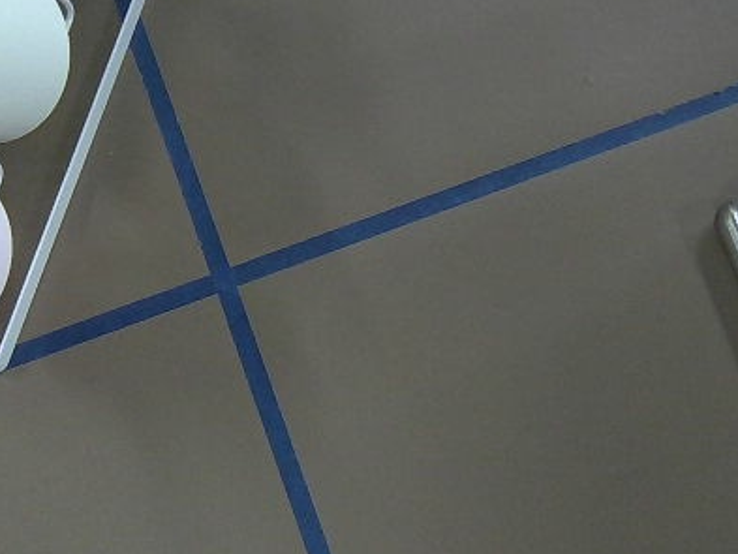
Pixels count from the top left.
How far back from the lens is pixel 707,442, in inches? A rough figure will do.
about 16 inches
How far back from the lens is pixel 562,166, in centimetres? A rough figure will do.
about 43 centimetres
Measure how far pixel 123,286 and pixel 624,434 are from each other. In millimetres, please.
about 248 millimetres
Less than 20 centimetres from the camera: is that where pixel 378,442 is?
no
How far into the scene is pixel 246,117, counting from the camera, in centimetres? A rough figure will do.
about 43 centimetres
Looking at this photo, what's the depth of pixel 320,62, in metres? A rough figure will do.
about 0.44 metres
